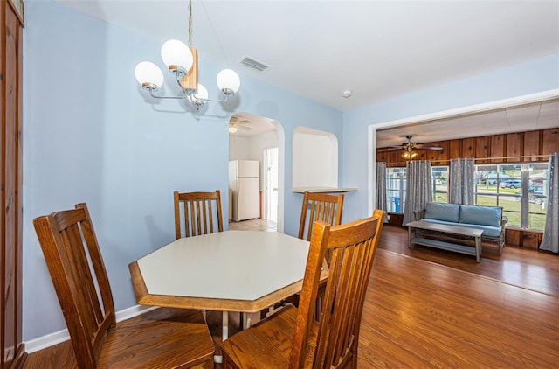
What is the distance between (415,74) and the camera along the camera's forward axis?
2.43 m

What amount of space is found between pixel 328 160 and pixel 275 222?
8.52 ft

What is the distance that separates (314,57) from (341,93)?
3.07 ft

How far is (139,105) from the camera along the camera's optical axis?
6.05ft

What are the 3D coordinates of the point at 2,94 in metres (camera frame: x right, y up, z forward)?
(-1.47, 0.47, 1.18)

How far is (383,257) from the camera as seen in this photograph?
355 cm

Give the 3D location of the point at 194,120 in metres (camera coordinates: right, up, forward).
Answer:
(-0.82, 0.61, 2.13)

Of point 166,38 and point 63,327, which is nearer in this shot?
point 63,327

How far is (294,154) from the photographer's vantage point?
366 centimetres

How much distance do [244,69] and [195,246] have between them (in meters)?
1.87

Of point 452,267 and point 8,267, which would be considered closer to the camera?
point 8,267

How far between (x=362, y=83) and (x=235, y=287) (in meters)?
2.64

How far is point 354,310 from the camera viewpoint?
842 millimetres

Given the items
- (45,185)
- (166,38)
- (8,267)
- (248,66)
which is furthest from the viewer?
(248,66)

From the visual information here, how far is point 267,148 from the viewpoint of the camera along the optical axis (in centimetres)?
589

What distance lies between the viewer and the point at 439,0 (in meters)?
1.45

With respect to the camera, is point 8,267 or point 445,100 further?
point 445,100

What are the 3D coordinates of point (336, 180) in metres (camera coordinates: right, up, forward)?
(0.94, 0.06, 3.67)

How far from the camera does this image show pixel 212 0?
1466 millimetres

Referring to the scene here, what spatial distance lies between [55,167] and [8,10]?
90 cm

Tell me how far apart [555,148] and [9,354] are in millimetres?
7595

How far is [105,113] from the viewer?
1.71m

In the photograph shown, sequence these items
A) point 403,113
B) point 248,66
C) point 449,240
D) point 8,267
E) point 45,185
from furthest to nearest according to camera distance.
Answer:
point 449,240, point 403,113, point 248,66, point 45,185, point 8,267
